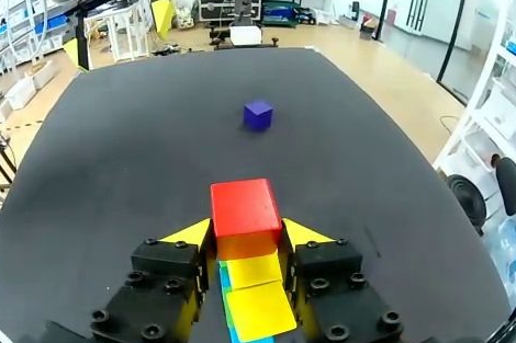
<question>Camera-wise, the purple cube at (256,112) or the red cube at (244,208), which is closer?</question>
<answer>the red cube</answer>
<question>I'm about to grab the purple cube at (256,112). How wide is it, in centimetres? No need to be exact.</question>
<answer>4cm</answer>
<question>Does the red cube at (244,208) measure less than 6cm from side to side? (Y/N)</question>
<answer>Y</answer>
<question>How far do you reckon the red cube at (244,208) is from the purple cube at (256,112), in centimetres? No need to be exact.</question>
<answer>23cm</answer>
